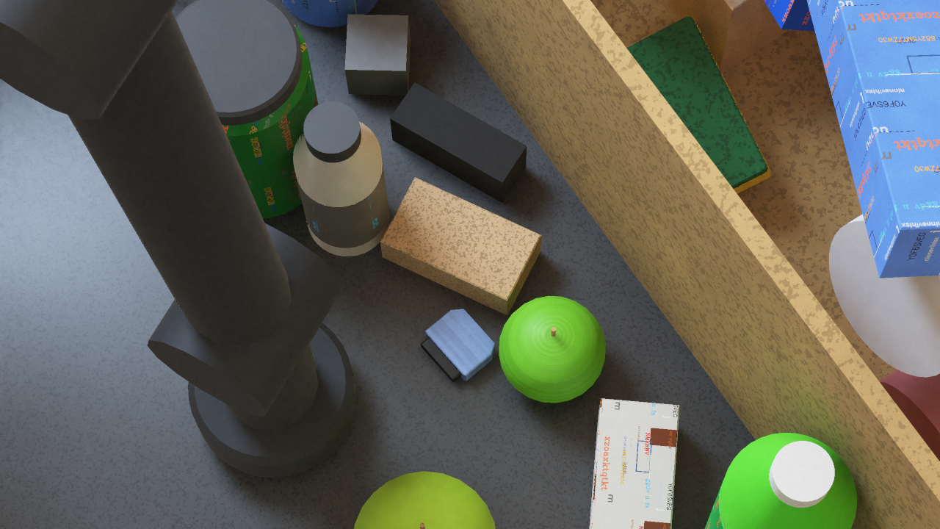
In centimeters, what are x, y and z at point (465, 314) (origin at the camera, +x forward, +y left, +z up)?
(129.7, 0.2, -2.9)

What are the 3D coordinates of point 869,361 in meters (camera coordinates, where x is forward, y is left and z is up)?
(1.293, -0.229, -0.056)

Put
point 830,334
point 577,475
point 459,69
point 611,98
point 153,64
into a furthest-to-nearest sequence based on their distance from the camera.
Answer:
point 459,69 > point 577,475 > point 611,98 > point 830,334 > point 153,64

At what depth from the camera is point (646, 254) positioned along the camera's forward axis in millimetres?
1265

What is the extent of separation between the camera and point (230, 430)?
1.251m

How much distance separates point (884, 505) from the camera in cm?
112.7

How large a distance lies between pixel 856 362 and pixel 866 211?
8.0 cm

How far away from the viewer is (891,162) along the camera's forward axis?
1.073 metres

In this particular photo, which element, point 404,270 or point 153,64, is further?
point 404,270

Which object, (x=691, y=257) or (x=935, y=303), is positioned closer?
(x=935, y=303)

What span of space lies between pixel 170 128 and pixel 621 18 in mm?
531

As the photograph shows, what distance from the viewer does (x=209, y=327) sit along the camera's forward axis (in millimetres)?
1083

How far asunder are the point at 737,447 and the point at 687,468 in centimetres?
3.1

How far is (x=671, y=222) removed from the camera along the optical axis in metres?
1.183

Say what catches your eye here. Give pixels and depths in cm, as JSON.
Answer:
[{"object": "plug", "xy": [458, 345], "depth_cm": 129.0}, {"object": "block", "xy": [458, 142], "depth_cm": 130.8}]

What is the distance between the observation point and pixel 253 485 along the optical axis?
1277mm

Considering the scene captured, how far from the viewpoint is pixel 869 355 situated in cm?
129.4

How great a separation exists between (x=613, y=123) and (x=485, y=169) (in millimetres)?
145
